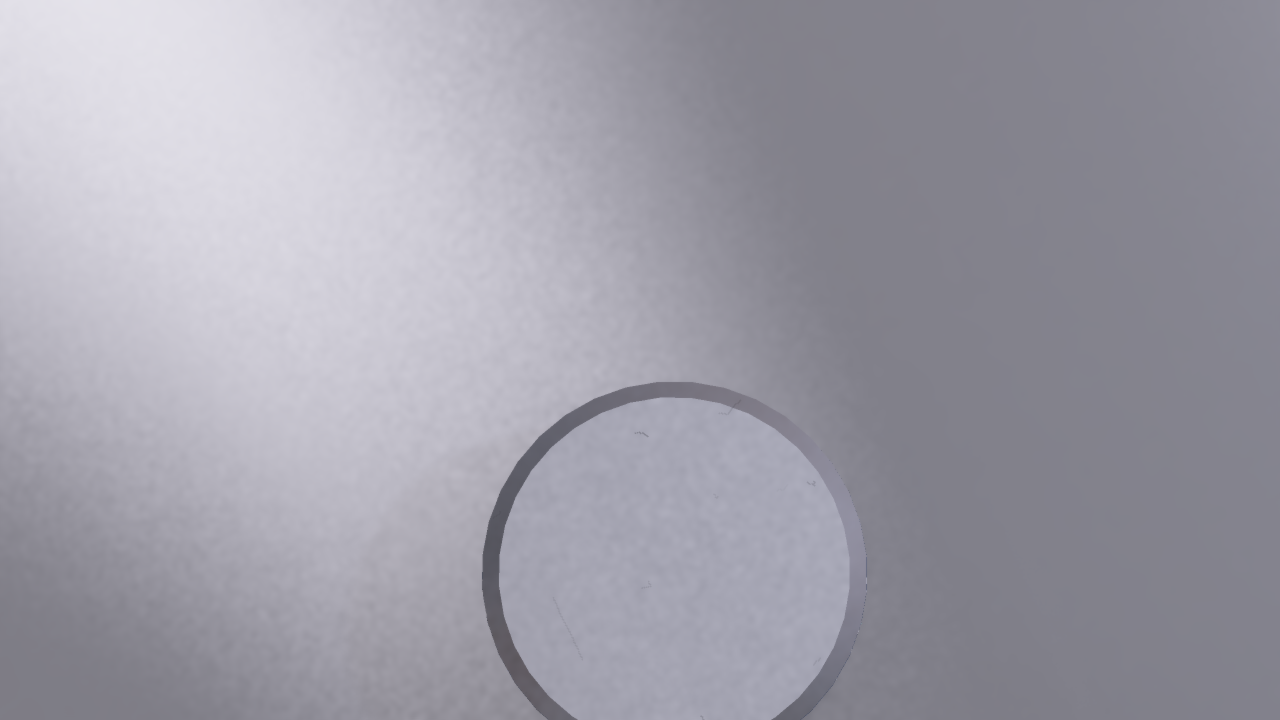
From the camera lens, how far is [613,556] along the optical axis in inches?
24.58

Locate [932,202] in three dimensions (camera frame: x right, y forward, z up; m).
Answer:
(0.069, 0.668, 0.037)

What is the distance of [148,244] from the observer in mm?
670

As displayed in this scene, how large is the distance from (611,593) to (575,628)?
1.1 centimetres

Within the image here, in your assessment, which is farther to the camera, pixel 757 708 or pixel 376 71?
pixel 376 71

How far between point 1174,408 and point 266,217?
217mm

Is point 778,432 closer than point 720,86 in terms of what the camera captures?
Yes

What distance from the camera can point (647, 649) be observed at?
622 mm

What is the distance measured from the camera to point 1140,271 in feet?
2.18

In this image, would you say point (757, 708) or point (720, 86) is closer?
point (757, 708)

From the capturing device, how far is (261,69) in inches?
26.59

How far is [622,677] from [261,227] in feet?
0.46

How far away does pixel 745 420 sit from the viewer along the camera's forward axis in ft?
2.06

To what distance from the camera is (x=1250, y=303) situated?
26.14 inches

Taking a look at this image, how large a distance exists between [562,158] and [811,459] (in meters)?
0.10

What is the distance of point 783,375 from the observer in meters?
0.66

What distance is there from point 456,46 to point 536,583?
135 millimetres

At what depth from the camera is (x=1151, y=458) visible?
0.66m

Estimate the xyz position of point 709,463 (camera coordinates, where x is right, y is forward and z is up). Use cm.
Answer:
(1.5, 62.6, -2.3)

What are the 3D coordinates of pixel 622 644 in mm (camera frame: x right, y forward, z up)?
(-4, 622, -62)
